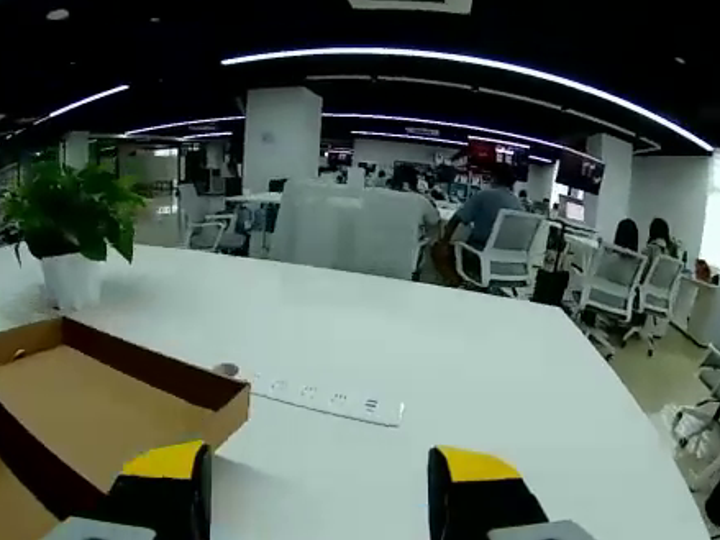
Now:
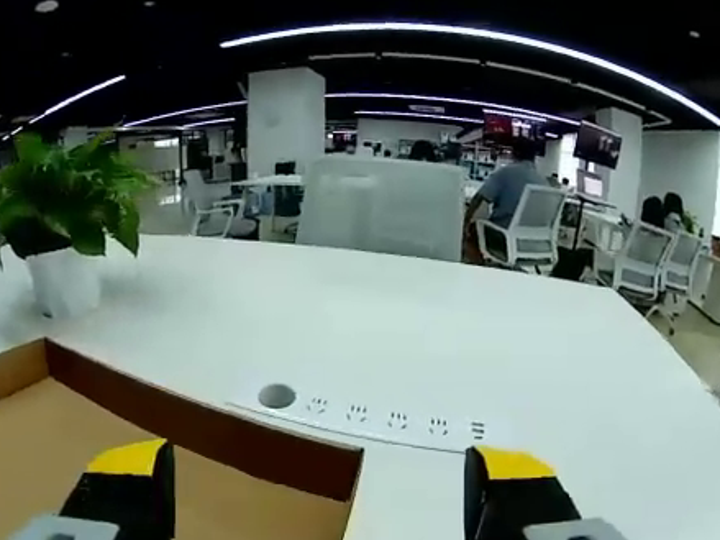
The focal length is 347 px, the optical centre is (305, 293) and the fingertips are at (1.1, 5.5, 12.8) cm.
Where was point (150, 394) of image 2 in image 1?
[151, 358]
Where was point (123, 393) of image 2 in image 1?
[128, 356]
